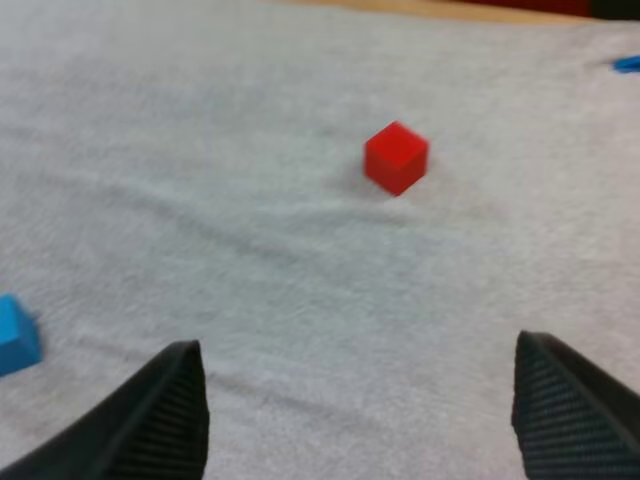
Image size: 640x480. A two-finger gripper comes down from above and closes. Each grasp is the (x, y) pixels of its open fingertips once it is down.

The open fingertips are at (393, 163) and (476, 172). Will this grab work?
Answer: No

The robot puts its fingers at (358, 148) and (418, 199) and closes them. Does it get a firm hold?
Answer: Yes

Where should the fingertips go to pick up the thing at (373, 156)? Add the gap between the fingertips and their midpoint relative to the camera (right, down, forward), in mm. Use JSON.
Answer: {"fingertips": [[354, 161], [436, 167]], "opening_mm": 71, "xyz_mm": [58, -73, 528]}

